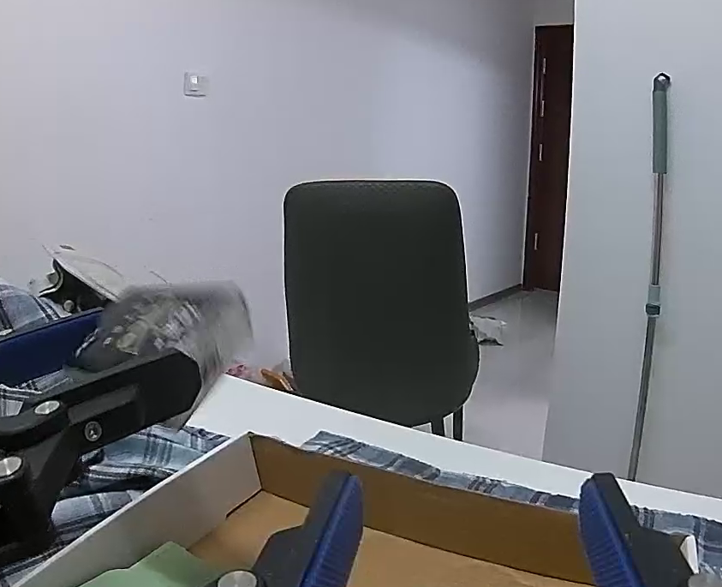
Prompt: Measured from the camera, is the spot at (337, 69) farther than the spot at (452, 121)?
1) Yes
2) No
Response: 2)

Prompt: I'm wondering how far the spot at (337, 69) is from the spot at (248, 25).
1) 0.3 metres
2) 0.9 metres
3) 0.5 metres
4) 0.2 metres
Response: 3)

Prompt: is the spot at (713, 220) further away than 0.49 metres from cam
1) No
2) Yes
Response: 2)

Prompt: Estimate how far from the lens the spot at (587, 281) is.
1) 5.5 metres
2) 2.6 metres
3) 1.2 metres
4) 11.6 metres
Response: 3)

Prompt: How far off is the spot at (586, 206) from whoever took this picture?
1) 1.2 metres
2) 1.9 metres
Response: 1)

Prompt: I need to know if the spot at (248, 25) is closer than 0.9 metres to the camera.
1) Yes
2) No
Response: 2)

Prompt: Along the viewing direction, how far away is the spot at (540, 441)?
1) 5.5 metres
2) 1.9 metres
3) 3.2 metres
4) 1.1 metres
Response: 2)

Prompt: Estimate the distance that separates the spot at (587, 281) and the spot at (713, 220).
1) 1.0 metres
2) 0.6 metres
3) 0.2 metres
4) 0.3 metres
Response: 4)

